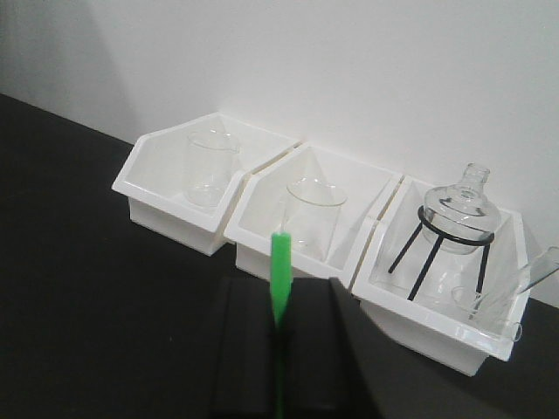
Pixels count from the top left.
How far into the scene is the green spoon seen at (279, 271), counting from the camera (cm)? Maybe 11.1 centimetres.
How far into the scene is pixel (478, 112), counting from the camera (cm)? Maybe 55.4 centimetres.
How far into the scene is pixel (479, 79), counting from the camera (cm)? Maybe 54.1 centimetres.
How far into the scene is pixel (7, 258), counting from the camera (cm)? Maybe 47.1 centimetres.
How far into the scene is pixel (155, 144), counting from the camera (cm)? Maybe 56.7 centimetres.
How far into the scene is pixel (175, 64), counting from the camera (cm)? Maybe 71.3 centimetres.
